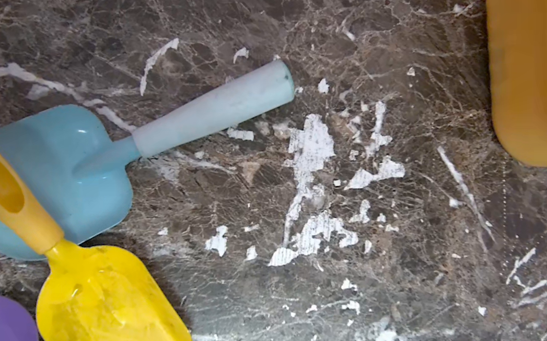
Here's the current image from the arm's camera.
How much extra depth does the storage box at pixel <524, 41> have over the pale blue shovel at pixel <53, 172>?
Close to 31 mm.
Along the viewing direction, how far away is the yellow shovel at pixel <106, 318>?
The camera is 217 mm from the yellow shovel at pixel <106, 318>.
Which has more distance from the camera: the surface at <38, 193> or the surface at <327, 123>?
The surface at <327, 123> is the farther one.
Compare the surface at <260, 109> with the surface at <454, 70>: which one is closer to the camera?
The surface at <260, 109>, by the look of it.
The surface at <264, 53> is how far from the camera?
That's 248 mm.
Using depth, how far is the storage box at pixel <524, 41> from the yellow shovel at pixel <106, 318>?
Roughly 320 mm in a straight line.
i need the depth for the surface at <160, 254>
Somewhere near 227 mm.
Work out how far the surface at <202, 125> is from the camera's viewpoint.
Somewhere near 216 mm.
